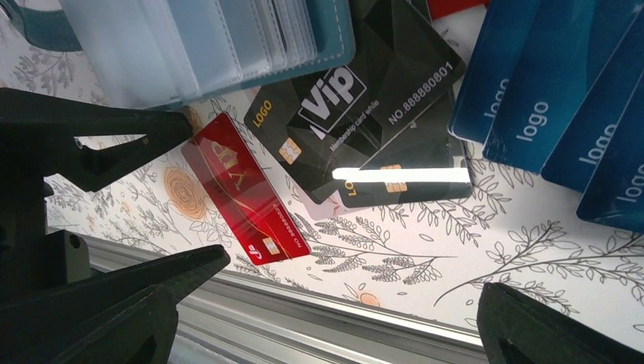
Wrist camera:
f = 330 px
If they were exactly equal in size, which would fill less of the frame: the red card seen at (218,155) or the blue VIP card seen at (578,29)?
the red card
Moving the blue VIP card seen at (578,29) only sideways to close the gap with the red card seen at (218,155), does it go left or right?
left
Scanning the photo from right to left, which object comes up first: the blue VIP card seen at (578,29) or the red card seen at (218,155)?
the blue VIP card
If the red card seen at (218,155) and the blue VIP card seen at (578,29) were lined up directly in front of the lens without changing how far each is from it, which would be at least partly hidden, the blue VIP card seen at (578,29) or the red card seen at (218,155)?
the red card
